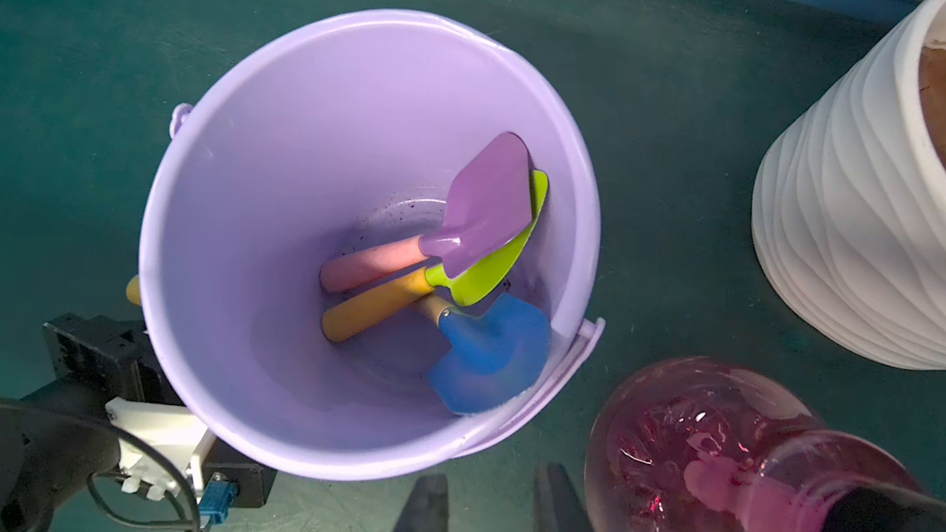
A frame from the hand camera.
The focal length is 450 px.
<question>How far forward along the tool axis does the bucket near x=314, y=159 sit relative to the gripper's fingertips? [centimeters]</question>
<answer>22.3 centimeters</answer>
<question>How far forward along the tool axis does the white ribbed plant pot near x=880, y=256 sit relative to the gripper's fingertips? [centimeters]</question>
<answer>15.8 centimeters</answer>
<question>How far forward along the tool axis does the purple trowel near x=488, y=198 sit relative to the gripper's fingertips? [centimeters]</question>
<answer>18.6 centimeters</answer>
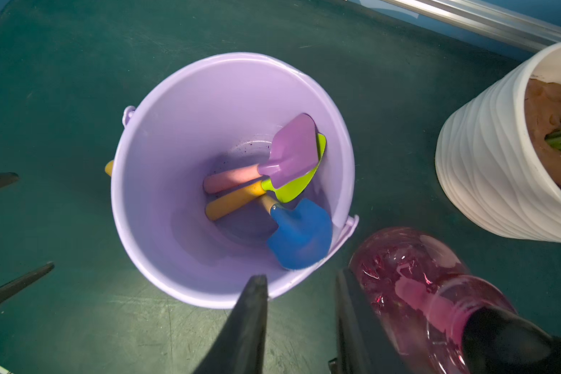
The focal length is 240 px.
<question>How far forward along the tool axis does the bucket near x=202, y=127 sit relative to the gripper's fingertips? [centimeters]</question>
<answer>22.0 centimeters</answer>
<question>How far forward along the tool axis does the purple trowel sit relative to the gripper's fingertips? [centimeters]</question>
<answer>18.1 centimeters</answer>
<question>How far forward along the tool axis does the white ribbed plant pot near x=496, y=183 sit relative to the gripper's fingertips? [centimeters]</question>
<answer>16.5 centimeters</answer>
